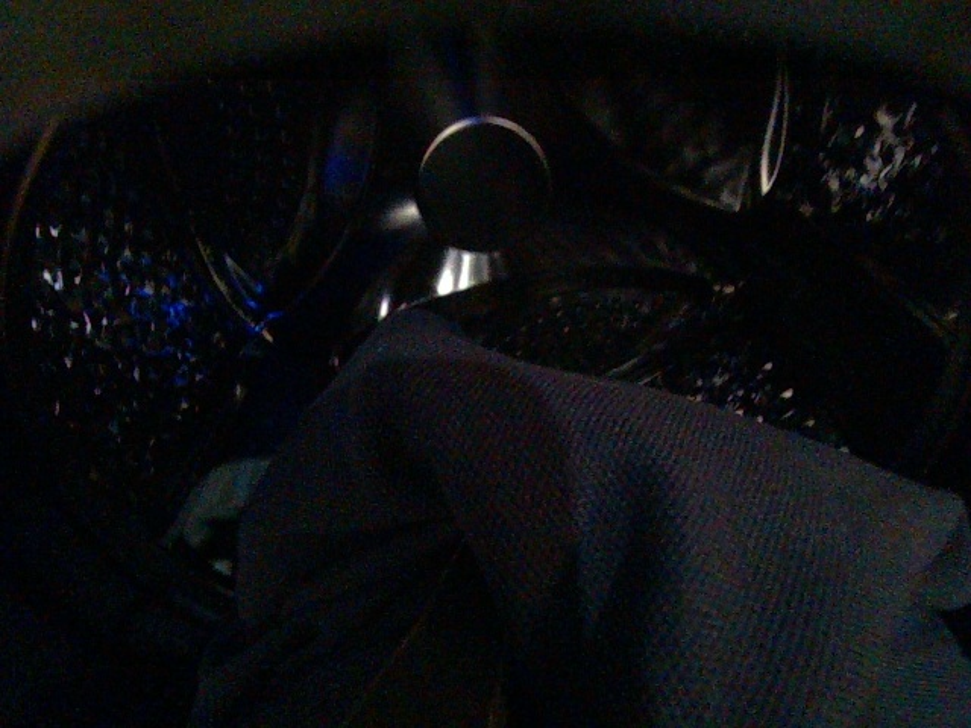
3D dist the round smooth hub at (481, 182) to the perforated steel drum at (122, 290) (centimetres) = 27.1
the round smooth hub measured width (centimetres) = 10.9
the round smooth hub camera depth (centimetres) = 48.8
